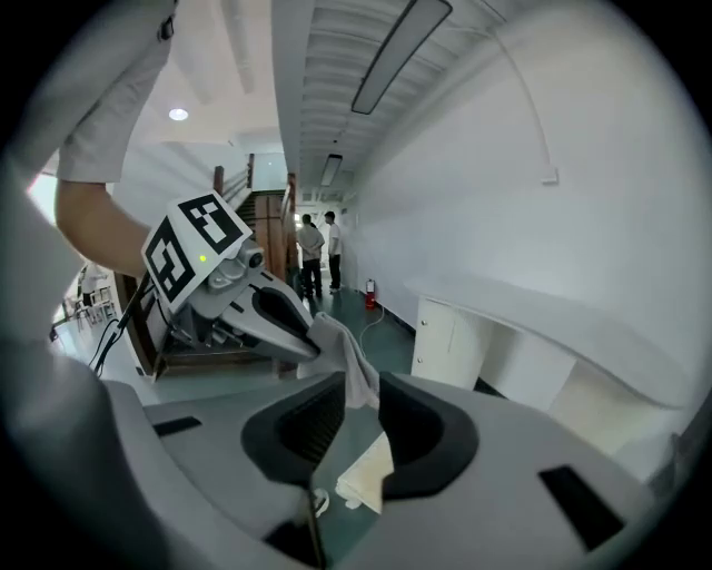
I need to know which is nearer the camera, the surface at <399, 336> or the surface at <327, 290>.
surface at <399, 336>
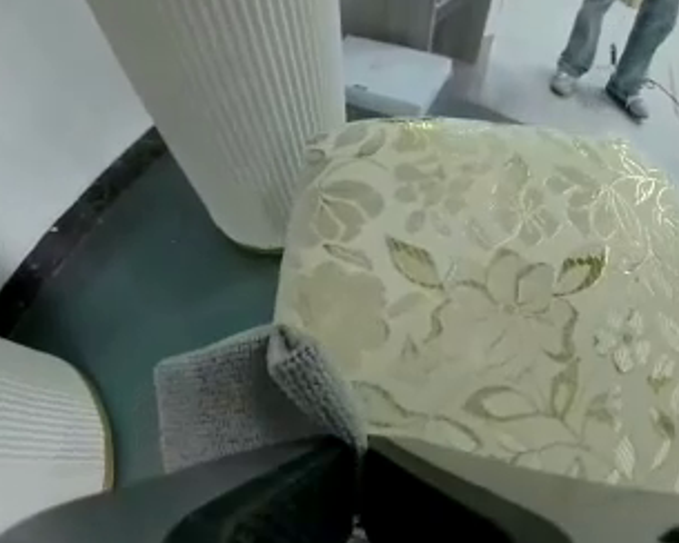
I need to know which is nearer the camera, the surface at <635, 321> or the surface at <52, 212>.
surface at <635, 321>
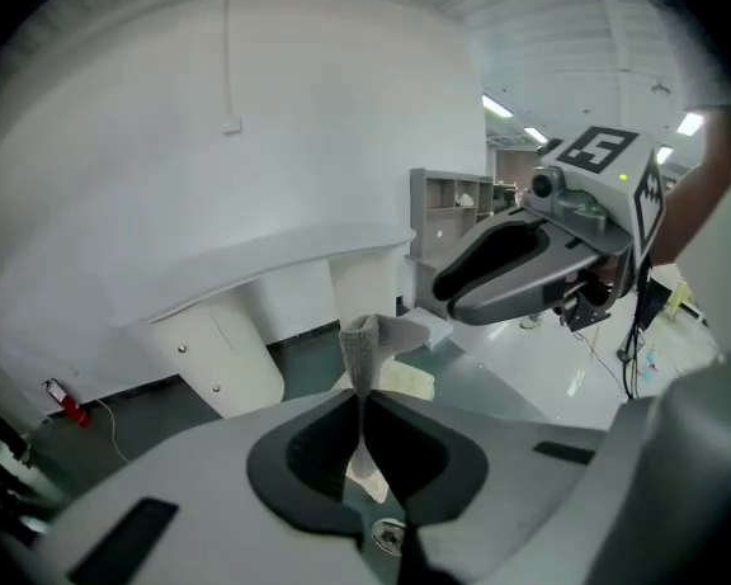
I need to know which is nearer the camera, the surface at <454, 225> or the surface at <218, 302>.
surface at <218, 302>
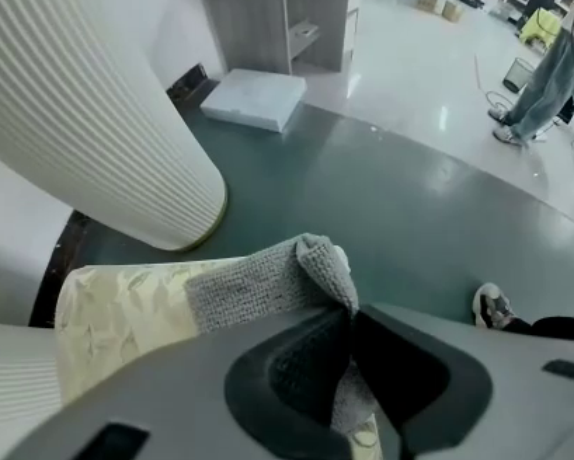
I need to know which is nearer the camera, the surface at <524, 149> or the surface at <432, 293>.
surface at <432, 293>
